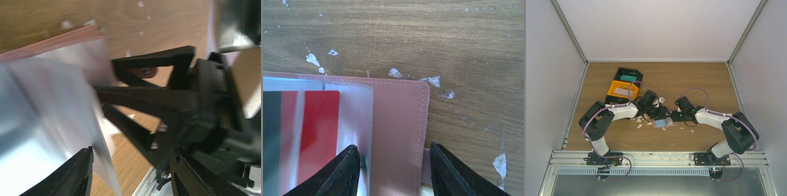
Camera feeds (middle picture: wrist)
Is the red card @ (320, 122) within a radius of 7 cm around the gripper fingertips? Reply YES or NO.
YES

Where is the dark teal card @ (271, 134) left-right relative to the gripper fingers, and how far? (in cm) A rough figure will do. Positive means right.
-6

